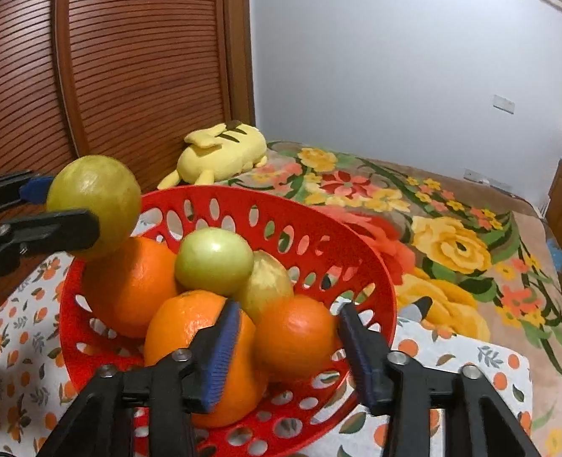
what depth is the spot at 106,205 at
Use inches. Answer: about 4.1 in
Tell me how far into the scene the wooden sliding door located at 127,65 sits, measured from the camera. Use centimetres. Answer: about 61.8 cm
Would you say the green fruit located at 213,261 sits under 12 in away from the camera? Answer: yes
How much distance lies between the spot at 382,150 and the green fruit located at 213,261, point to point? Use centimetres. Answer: about 196.3 cm
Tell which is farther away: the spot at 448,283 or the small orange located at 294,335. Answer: the spot at 448,283
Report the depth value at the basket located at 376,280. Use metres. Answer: about 0.161 m
